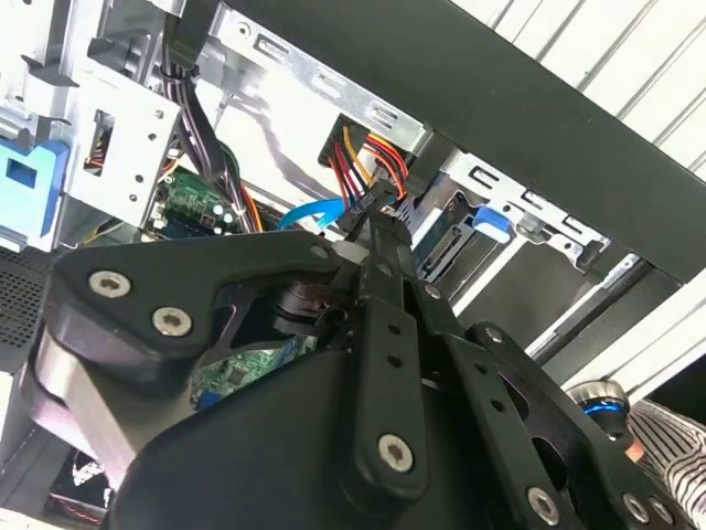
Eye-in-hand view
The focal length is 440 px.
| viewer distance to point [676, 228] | 174 millimetres. |
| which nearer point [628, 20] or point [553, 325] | Point [553, 325]. |
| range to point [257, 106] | 323 millimetres. |
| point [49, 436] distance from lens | 368 millimetres. |
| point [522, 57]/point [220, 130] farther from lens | Point [220, 130]. |
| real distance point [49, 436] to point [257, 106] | 327 millimetres. |
